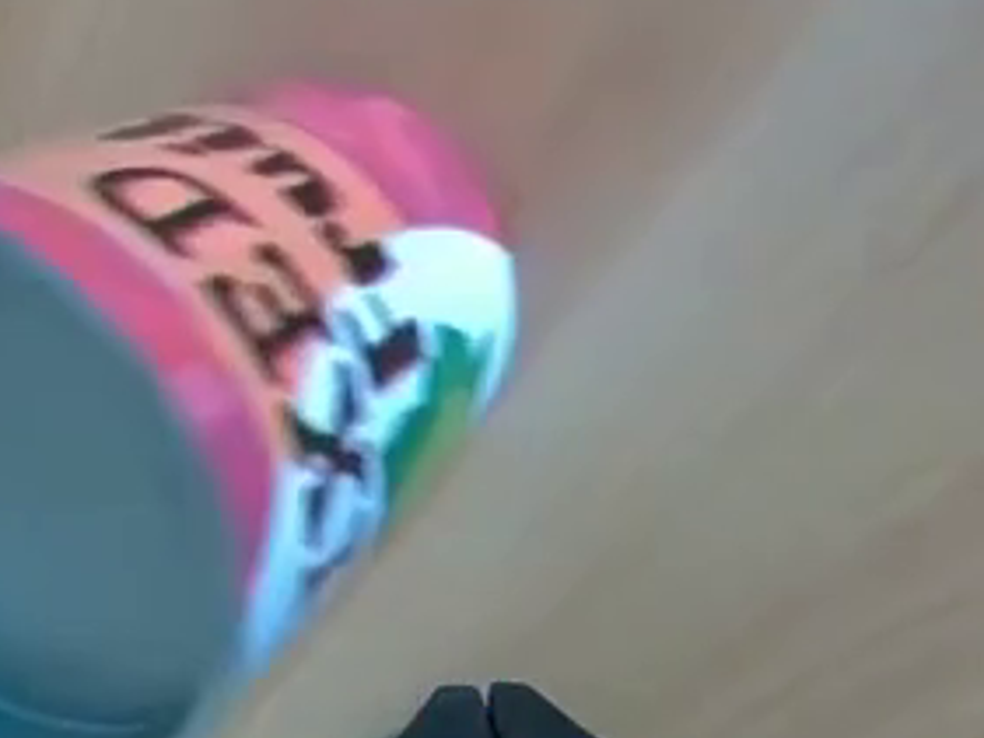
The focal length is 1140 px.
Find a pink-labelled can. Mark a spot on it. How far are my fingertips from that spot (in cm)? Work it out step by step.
Where the fingertips would meet: pixel (475, 732), depth ≈ 11.0 cm
Pink-labelled can: pixel (106, 365), depth ≈ 10.0 cm
Forward = object depth - fingertip depth = 10.0 - 11.0 = -1.0 cm
Right of the fingertips ≈ -3.3 cm
Down from the fingertips ≈ -3.4 cm
Total distance = √(forward² + right² + down²) = √((-1.0)² + (-3.3)² + (-3.4)²) = 4.8 cm
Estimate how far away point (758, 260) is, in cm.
15.0
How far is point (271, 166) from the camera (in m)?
0.125
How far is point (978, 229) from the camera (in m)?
0.138
